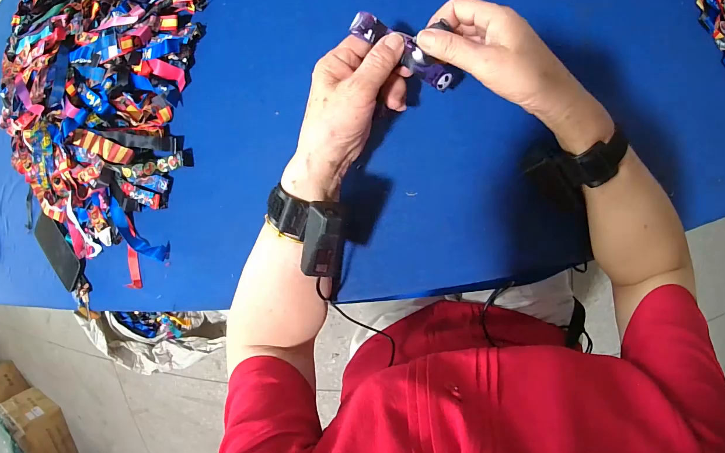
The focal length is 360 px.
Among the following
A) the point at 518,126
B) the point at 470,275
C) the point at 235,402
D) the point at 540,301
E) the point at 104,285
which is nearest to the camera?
the point at 235,402

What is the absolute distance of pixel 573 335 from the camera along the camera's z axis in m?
0.39

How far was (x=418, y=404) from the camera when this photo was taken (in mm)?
252

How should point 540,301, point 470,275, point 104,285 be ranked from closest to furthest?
1. point 470,275
2. point 540,301
3. point 104,285

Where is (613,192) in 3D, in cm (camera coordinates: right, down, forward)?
(21.9, -2.5, 25.6)

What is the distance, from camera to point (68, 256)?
0.46 metres

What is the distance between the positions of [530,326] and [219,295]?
39.3 centimetres

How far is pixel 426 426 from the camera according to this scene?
0.23 meters

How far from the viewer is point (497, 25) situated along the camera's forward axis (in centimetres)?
23.0

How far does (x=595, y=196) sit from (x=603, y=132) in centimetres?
6.8

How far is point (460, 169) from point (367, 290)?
0.525 ft

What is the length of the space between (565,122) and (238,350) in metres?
0.38

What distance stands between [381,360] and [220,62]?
433mm

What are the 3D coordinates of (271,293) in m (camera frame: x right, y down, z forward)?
(-0.086, 0.064, 0.331)

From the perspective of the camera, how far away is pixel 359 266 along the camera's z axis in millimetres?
383

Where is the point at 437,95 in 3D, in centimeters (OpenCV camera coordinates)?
(7.8, -13.3, 34.6)

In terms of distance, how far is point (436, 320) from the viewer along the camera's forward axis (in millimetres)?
461

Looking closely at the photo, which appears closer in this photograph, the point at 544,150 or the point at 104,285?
the point at 544,150

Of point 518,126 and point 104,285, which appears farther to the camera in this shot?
point 104,285

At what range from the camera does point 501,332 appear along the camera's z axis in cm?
40.5

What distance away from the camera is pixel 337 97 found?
26.7 cm

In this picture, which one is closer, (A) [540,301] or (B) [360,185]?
(B) [360,185]

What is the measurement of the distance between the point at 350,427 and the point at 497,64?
0.30 m
